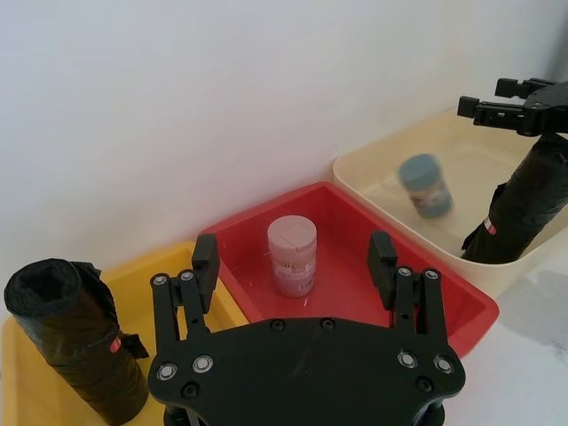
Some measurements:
The garbage bag at (524, 205) appears at a camera distance of 320 millimetres.
The z-distance from the camera to the teal jar at (426, 186) is 444 millimetres.
The distance between the lens and the slimmer black roll at (80, 336) is 218 millimetres.
From the viewpoint of this photo, the spot at (366, 185) is 542 millimetres away.
The depth of the spot at (523, 343) is 351 millimetres.
